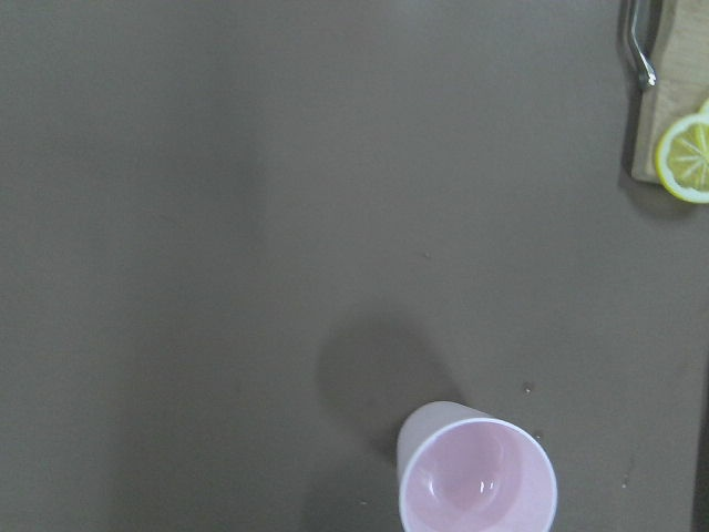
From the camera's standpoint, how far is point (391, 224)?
33.3cm

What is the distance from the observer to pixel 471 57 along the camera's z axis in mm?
340

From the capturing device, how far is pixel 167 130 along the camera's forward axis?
0.326 m

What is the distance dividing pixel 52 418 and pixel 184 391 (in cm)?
8.1

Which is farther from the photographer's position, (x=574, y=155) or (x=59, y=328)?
(x=574, y=155)

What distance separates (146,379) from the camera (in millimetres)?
320

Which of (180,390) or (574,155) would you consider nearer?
(180,390)

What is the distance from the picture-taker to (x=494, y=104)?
0.340m

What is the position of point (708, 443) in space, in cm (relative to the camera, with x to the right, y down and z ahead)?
(23.6, 11.7, 34.2)

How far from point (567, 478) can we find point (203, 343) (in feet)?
0.823

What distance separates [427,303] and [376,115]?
4.96 inches

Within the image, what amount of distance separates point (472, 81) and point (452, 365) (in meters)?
0.186

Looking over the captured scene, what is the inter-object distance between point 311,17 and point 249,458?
0.933 feet

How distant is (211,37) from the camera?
329mm

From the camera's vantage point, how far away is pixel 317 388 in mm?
327

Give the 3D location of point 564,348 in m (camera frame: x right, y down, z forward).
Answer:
(0.137, 0.052, 0.338)

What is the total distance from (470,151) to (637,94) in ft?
0.399

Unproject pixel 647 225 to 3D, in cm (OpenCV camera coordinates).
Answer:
(19.6, -2.9, 34.4)

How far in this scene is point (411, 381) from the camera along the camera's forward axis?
1.085 feet

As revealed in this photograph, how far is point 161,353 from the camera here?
1.054ft
